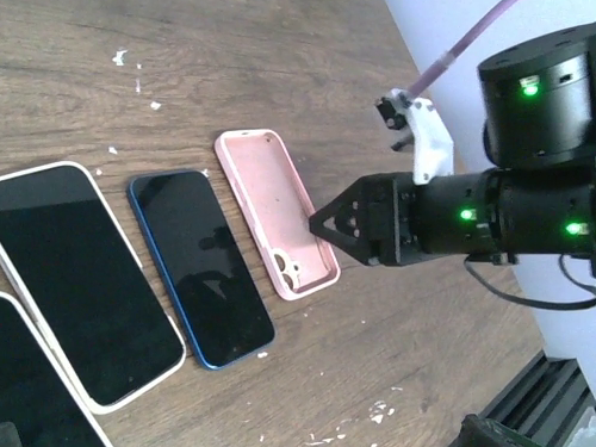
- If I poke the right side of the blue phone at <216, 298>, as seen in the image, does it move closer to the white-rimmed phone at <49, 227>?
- Yes
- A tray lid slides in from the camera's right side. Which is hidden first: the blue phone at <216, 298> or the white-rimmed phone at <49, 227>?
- The blue phone
